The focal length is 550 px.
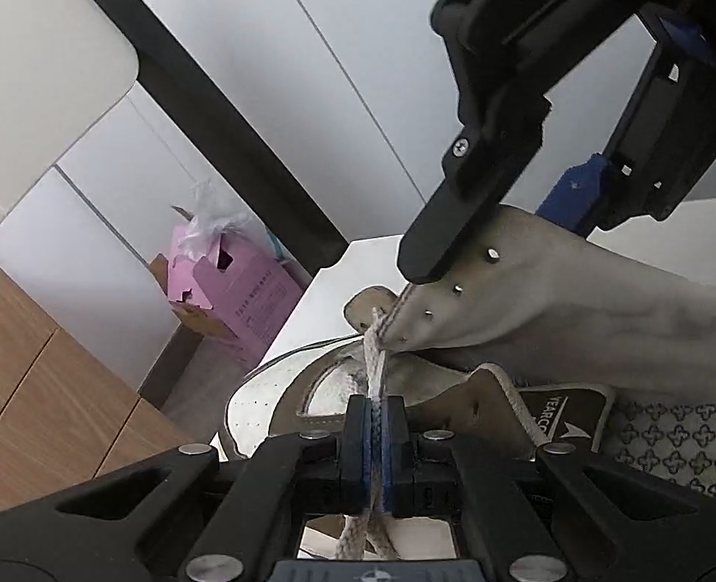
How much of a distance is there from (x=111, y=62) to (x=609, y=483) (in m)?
0.330

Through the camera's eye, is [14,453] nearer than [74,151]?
Yes

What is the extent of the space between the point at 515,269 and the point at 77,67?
0.903 ft

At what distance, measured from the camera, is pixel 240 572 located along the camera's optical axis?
0.059 meters

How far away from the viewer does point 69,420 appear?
0.577 m

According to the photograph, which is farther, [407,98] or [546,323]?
[407,98]

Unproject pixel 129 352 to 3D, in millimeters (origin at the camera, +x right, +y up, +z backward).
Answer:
(-494, -134, -1117)

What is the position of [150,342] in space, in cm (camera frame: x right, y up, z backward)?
(-45.9, -11.6, -115.8)

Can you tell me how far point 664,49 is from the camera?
0.144m

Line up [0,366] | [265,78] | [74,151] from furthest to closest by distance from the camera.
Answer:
[74,151] > [265,78] > [0,366]

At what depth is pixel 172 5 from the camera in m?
0.561

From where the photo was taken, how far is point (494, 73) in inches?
4.98

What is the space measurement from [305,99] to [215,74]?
0.412ft

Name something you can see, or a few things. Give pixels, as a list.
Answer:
- lace [374, 367]

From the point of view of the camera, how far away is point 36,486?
1.742 feet

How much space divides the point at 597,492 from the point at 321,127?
1.999ft

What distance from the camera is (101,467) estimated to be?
0.603m

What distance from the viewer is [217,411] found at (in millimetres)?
1043
